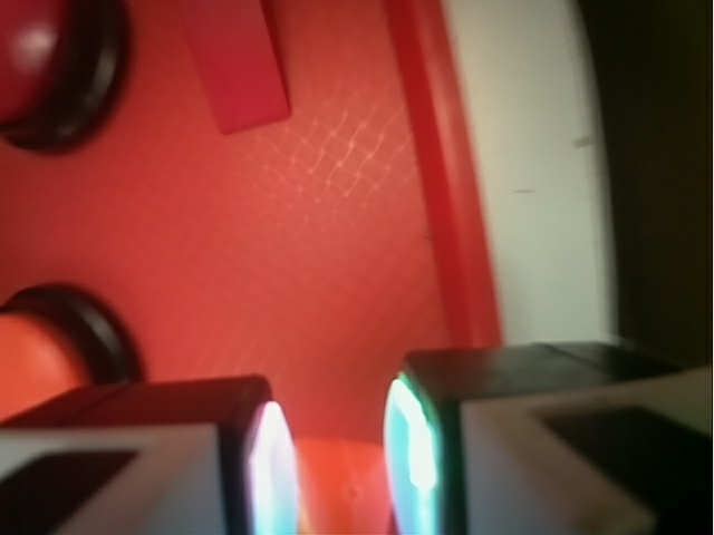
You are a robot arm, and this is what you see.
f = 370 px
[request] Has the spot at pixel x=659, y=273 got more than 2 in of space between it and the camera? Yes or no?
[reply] Yes
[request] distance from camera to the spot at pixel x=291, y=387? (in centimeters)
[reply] Approximately 16.7 cm
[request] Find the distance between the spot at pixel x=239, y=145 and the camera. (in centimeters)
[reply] Approximately 15.4 cm
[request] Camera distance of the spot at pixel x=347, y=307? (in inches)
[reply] Approximately 6.2 in
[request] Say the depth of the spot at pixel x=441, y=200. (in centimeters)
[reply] Approximately 13.9 cm
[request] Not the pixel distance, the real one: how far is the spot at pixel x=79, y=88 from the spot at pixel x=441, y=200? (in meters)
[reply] Approximately 0.154 m
